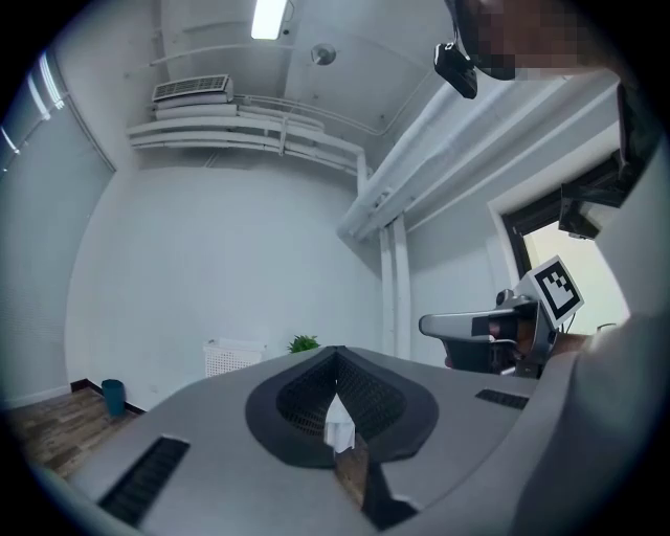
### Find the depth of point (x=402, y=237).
~117 cm

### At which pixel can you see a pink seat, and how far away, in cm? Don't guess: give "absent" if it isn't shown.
absent

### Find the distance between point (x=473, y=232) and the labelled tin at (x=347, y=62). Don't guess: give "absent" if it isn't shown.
absent

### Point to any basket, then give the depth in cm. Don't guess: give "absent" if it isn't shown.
(x=231, y=357), 73 cm

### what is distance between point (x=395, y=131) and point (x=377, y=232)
~124 cm

